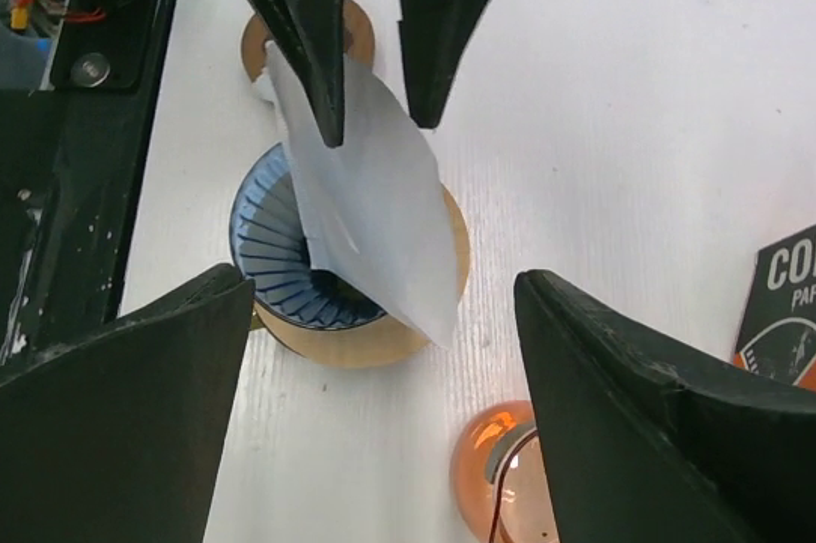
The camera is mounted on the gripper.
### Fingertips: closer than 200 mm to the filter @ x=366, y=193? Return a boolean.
True

